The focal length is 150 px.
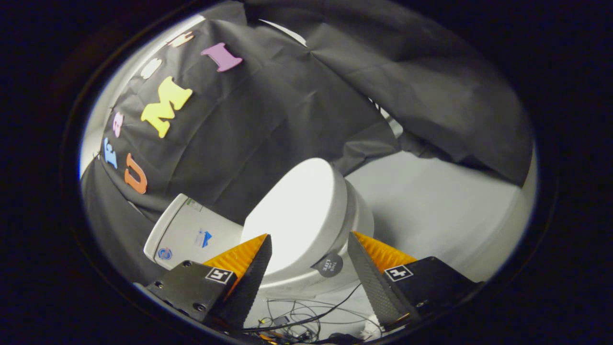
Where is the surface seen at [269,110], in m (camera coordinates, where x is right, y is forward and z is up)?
(-0.255, 0.860, 0.458)

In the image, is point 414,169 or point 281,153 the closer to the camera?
point 414,169

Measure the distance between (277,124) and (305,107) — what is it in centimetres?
21.8

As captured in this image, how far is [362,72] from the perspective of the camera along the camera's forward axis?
1.493ft

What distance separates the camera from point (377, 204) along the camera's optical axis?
63.8 centimetres

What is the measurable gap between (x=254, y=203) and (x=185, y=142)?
0.763 m

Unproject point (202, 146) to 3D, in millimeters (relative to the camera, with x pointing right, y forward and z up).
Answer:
(-712, 817, 213)

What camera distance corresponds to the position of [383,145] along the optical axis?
890 millimetres

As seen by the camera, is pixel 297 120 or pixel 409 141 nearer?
pixel 409 141

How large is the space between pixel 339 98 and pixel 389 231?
83.4cm

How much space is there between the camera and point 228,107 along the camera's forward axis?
762 millimetres

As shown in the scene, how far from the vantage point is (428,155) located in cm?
59.2

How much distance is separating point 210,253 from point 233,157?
74.0 centimetres

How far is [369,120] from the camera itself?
869 mm

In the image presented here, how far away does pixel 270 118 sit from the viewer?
2.913 ft

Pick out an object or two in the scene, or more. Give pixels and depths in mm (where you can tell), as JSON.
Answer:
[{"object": "small round dark tag", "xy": [329, 265]}, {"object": "tank", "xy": [191, 235], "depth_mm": 365}, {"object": "bowl", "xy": [361, 218]}]

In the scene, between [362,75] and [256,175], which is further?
[256,175]

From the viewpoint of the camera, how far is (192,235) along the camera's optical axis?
367 mm
